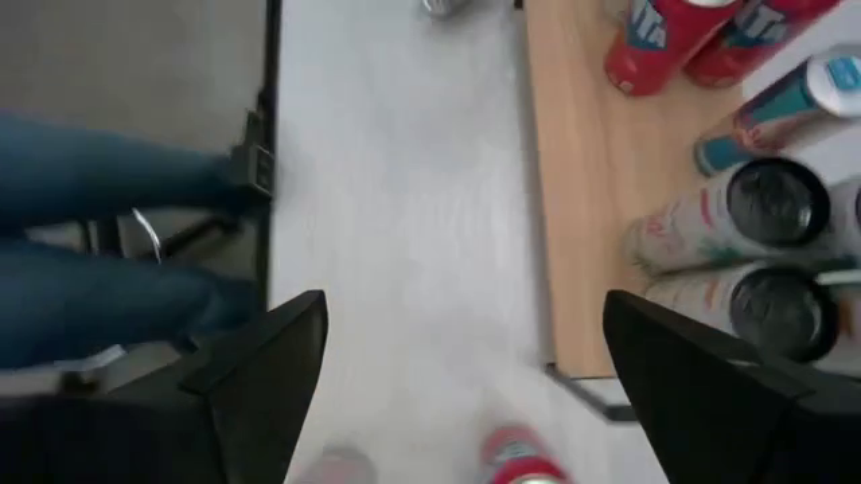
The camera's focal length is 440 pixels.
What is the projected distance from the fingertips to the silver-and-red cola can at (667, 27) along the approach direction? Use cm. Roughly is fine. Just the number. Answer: 26
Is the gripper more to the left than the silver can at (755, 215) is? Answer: yes
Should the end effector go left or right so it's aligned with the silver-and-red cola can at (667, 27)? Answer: right
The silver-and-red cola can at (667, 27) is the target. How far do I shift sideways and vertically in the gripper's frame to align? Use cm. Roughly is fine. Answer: 17 to the right, then 9 up
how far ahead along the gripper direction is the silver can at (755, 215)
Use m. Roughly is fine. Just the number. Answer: 0.13
